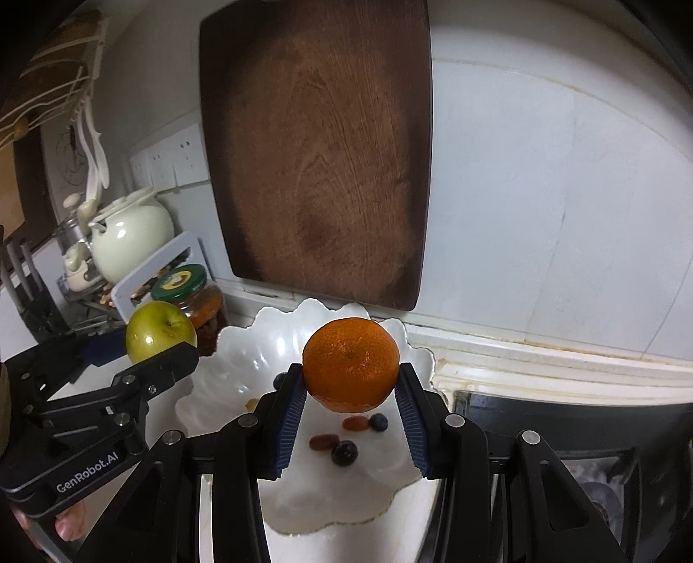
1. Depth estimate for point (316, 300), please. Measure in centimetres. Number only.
35.8
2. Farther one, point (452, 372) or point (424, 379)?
point (452, 372)
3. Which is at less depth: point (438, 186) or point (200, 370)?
point (438, 186)
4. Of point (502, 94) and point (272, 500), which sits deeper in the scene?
point (272, 500)
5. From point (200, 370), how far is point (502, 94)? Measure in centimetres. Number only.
43.1
